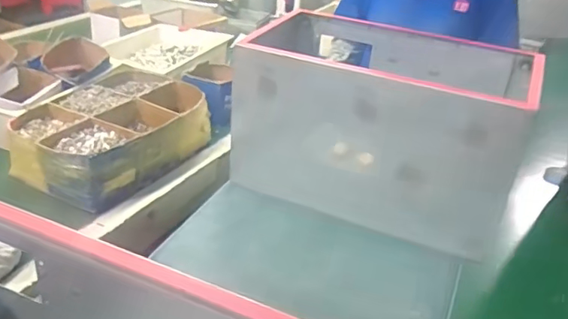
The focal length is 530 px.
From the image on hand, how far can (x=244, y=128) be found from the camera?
3.461ft

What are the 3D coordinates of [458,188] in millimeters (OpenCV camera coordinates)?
(306, 52, 946)

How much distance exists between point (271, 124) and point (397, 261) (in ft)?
1.138

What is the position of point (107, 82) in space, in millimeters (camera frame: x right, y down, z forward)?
(-427, -187, 1278)

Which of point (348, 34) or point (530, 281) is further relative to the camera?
point (530, 281)

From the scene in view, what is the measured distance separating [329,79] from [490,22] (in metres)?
0.531

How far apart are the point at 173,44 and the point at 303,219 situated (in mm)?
856

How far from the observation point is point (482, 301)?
1640mm

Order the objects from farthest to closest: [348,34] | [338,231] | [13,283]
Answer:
[348,34]
[338,231]
[13,283]

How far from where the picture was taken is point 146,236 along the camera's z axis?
40.17 inches

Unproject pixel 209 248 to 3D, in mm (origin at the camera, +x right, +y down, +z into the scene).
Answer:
(-133, 157, 943)

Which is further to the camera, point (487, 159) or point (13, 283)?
point (487, 159)

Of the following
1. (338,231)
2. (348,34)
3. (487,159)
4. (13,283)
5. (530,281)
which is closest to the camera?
(13,283)

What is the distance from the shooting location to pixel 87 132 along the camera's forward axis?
106.2 centimetres

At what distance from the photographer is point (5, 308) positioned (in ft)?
2.095

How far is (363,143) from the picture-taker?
982 millimetres

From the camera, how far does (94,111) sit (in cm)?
113.7

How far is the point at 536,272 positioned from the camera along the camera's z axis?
7.186 feet

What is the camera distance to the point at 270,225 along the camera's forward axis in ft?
3.309

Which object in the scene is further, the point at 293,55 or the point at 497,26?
the point at 497,26

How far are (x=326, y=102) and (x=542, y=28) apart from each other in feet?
5.616

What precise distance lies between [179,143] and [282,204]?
27.7cm

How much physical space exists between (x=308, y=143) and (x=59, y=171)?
1.568 ft
